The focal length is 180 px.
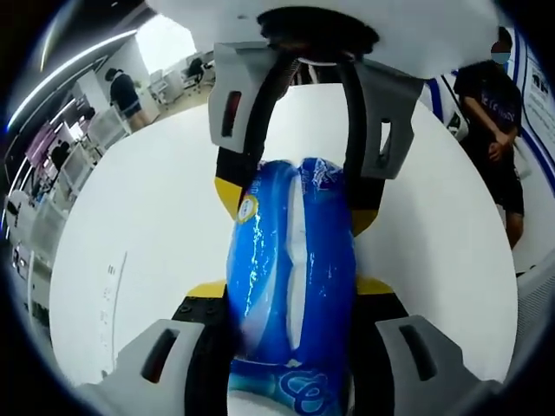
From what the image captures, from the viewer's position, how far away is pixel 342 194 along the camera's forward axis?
10.3 centimetres

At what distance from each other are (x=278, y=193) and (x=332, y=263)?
0.047 m

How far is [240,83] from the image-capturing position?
69 millimetres

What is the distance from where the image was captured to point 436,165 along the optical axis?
19.8 cm

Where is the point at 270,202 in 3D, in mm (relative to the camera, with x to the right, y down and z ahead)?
(-8, 0, 99)

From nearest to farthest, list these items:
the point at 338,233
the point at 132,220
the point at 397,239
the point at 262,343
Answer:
the point at 262,343, the point at 338,233, the point at 397,239, the point at 132,220

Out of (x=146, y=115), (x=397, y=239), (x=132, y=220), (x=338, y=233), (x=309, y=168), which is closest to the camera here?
(x=338, y=233)

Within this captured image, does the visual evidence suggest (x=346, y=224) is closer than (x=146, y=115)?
Yes

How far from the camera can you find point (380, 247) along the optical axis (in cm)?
15.3

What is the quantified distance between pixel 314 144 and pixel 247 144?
17.5cm

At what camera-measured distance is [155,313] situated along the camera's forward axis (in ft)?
0.449

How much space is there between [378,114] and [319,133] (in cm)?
21.0

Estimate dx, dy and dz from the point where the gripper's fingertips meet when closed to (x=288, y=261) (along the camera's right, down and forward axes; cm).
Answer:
(0.4, -2.3, -4.3)

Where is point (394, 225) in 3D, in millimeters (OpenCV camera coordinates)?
(110, 24, 162)

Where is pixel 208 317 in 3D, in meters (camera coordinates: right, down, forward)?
(-0.033, 0.050, 0.063)

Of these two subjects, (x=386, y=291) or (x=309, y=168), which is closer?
(x=386, y=291)

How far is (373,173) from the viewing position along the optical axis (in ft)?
0.285

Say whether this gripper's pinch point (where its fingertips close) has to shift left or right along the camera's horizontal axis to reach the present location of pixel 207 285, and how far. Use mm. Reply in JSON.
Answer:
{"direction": "left", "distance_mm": 41}

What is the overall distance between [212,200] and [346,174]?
0.173 metres

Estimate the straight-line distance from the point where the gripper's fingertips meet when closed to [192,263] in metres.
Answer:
0.108

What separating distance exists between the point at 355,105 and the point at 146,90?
4075 mm

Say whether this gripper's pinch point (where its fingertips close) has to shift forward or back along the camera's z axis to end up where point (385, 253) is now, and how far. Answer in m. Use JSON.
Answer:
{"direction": "forward", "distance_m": 0.024}

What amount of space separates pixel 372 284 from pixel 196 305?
93mm

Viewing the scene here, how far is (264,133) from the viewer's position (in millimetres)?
98

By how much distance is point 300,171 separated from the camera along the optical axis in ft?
0.369

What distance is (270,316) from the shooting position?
6.8 centimetres
